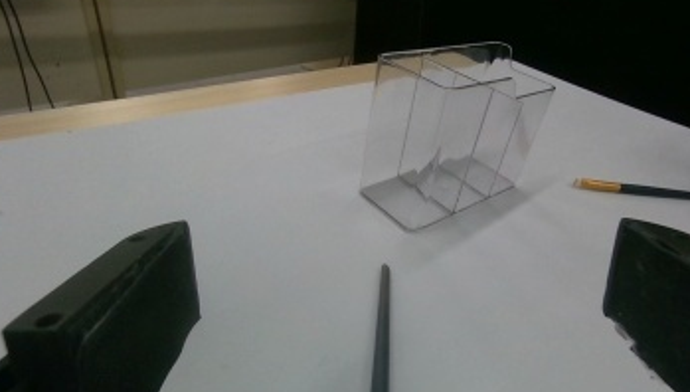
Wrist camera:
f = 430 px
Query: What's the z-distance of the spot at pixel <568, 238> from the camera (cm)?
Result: 30.2
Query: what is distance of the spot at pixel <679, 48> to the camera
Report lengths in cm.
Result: 97.4
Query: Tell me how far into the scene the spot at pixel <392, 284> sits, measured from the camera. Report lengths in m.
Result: 0.249
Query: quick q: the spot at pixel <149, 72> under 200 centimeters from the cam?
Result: Yes
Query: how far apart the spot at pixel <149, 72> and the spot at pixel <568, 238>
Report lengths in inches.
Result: 59.7
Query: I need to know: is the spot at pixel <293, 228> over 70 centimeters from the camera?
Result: No
